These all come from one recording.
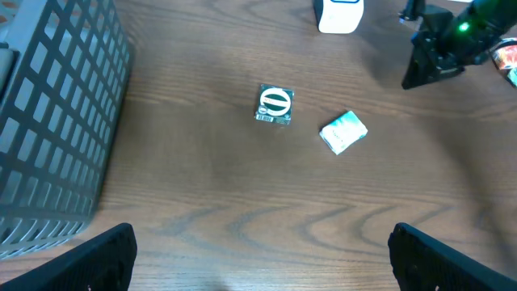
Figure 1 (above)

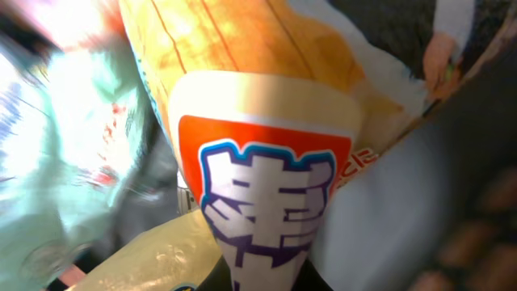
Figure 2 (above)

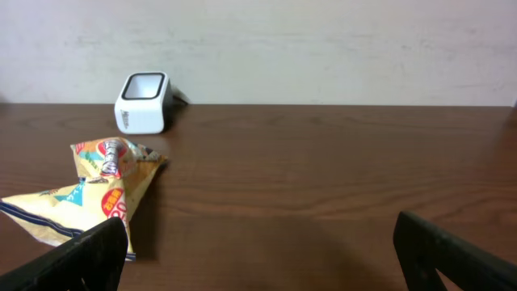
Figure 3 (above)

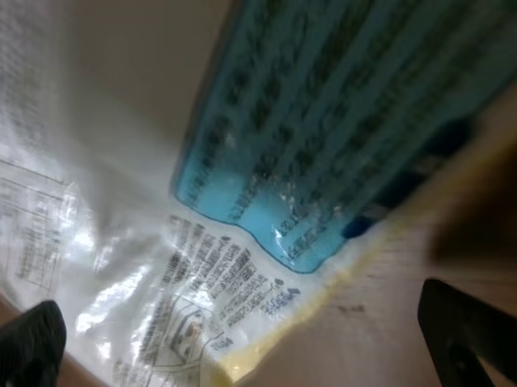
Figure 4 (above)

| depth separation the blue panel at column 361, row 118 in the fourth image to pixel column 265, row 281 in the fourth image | 4 cm |
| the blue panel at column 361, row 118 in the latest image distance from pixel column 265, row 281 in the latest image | 7 cm |
